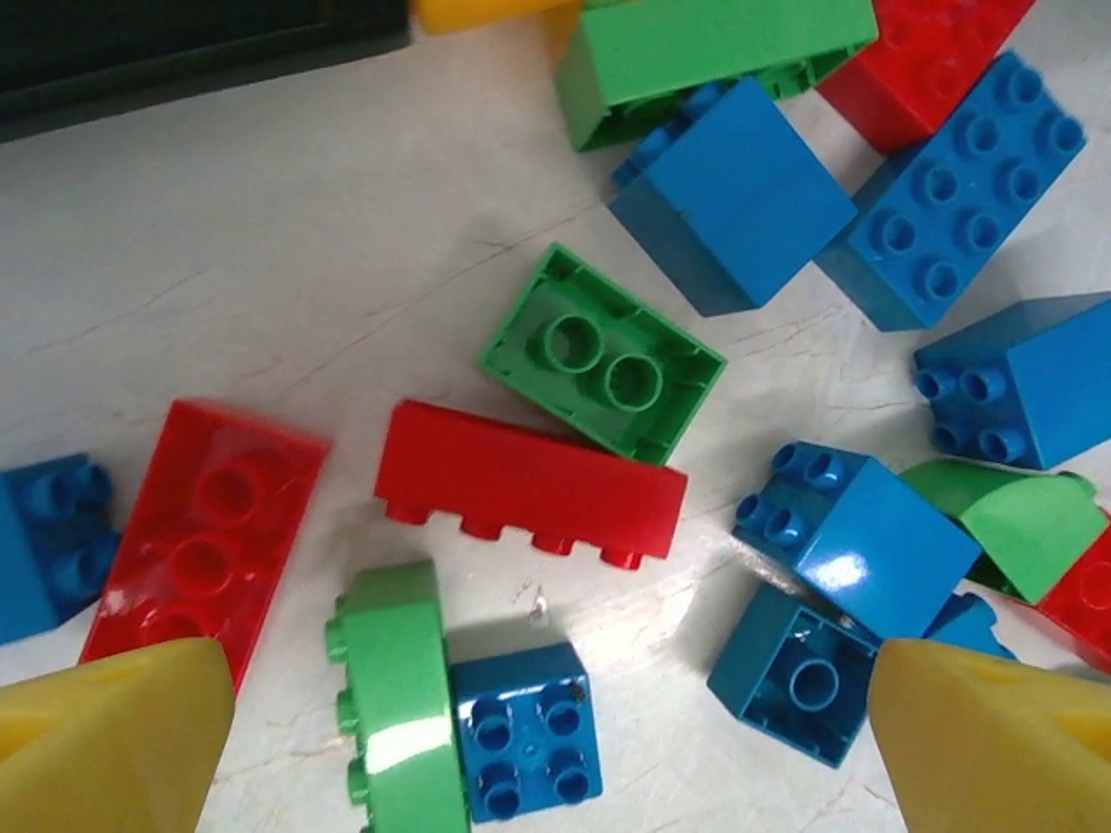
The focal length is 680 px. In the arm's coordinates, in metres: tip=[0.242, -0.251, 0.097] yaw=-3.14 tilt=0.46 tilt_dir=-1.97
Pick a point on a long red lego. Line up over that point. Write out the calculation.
Long red lego: pixel (528, 486)
Where the gripper would land: (488, 548)
Gap right in the image ≈ 0.005 m
Gap up in the image ≈ 0.019 m
Image right, in the arm's axes = (cos(yaw), sin(yaw)) = (cos(-3.14), sin(-3.14)) = (-1.000, -0.002)
Image up, in the arm's axes = (-sin(yaw), cos(yaw)) = (0.002, -1.000)
Move = gap right × image right + gap up × image up = 0.005 × (-1.000, -0.002) + 0.019 × (0.002, -1.000) = (-0.005, -0.019) m
New position = tip + move = (0.242, -0.251) + (-0.005, -0.019) = (0.237, -0.270) m
Length of the move = √((-0.005)² + (-0.019)²) = 0.01965 m
Lined up before the move (within 0.02 m)? 0.01965 < 0.02, so yes
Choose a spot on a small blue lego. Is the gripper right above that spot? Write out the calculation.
Small blue lego: pixel (528, 729)
Where the gripper would land: (488, 548)
Gap right in the image ≈ 0.007 m
Gap up in the image ≈ -0.039 m
Image right, in the arm's axes = (cos(yaw), sin(yaw)) = (cos(-3.14), sin(-3.14)) = (-1.000, -0.002)
Image up, in the arm's axes = (-sin(yaw), cos(yaw)) = (0.002, -1.000)
Move = gap right × image right + gap up × image up = 0.007 × (-1.000, -0.002) + (-0.039) × (0.002, -1.000) = (-0.007, 0.039) m
New position = tip + move = (0.242, -0.251) + (-0.007, 0.039) = (0.235, -0.212) m
Length of the move = √((-0.007)² + 0.039²) = 0.040 m
Lined up (within 0.02 m)? 0.040 ≥ 0.02, so no
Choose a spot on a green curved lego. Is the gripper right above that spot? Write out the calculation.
Green curved lego: pixel (401, 693)
Where the gripper would land: (488, 548)
Gap right in the image ≈ -0.021 m
Gap up in the image ≈ -0.023 m
Image right, in the arm's axes = (cos(yaw), sin(yaw)) = (cos(-3.14), sin(-3.14)) = (-1.000, -0.002)
Image up, in the arm's axes = (-sin(yaw), cos(yaw)) = (0.002, -1.000)
Move = gap right × image right + gap up × image up = -0.021 × (-1.000, -0.002) + (-0.023) × (0.002, -1.000) = (0.021, 0.023) m
New position = tip + move = (0.242, -0.251) + (0.021, 0.023) = (0.263, -0.228) m
Length of the move = √(0.021² + 0.023²) = 0.031 m
Lined up (within 0.02 m)? 0.031 ≥ 0.02, so no
